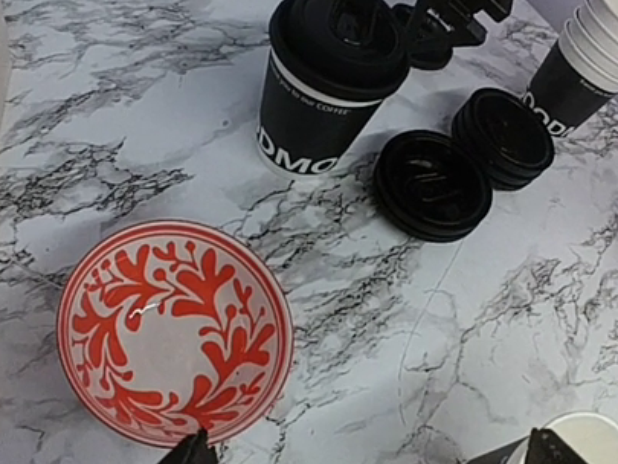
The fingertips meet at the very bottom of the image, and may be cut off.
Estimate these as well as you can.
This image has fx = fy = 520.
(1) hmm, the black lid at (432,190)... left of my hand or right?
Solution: It's right for the black lid at (432,190).
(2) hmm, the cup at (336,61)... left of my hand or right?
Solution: It's left for the cup at (336,61).
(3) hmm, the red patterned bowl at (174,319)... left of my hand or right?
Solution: It's left for the red patterned bowl at (174,319).
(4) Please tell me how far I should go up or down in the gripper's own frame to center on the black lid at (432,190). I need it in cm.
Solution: The gripper's vertical error to the black lid at (432,190), expressed in its own frame, is 7.0 cm down.
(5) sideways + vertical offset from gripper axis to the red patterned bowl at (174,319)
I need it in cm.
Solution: Go 10.8 cm to the left and 8.8 cm down.
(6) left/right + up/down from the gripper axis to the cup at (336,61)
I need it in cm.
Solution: Aligning the claw with the cup at (336,61) in the end effector's frame takes 1.7 cm to the left and 3.8 cm up.
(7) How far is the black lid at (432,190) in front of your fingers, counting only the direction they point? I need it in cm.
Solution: 28.7 cm.
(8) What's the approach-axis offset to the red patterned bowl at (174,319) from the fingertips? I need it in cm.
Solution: Looks like 15.2 cm.
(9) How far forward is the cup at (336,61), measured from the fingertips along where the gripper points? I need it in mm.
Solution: Approx. 218 mm.
